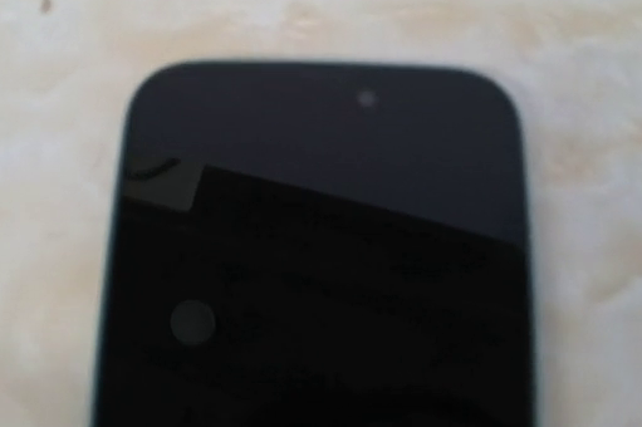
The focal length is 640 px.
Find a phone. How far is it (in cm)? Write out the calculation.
Pixel: (313, 399)
Opposite edges: (102, 312), (530, 312)
Span in pixels = 530 - 102 = 428 px
True span ≈ 7.4 cm
Distance = focal length × true span / span in pixels = 640 × 7.4 / 428 = 11.1 cm
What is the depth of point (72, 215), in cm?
11.7
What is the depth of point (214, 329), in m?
0.11
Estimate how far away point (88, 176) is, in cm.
11.9
